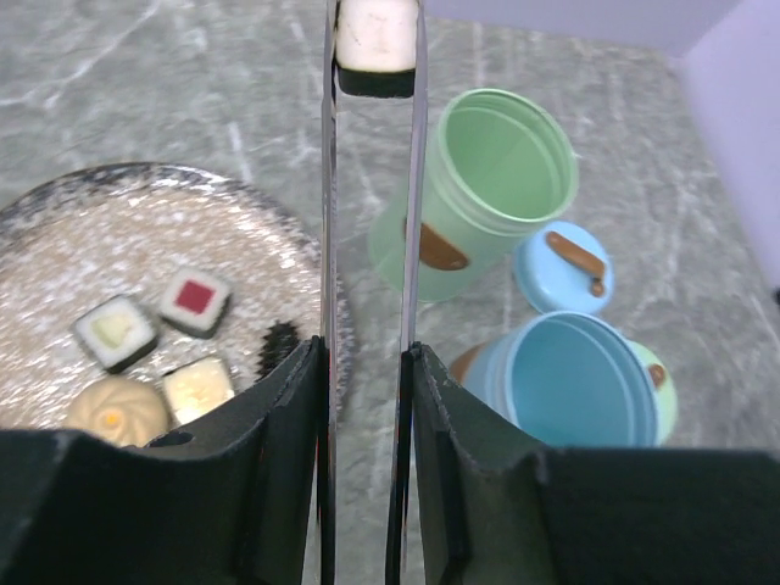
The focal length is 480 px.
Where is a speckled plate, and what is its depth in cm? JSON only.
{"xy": [101, 232], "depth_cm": 35.4}
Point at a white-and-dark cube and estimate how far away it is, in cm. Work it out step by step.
Pixel: (196, 297)
Endpoints: (165, 288), (223, 315)
Span in pixels = sqrt((223 - 165)^2 + (315 - 288)^2) = 64 px
Physical span ≈ 4.3 cm
Distance = focal length * physical span / span in pixels = 480 * 4.3 / 64 = 32.2 cm
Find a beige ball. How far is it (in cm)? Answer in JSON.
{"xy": [117, 408], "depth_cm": 28.7}
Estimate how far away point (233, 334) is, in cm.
36.1
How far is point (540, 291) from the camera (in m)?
0.461
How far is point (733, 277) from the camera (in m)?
0.595
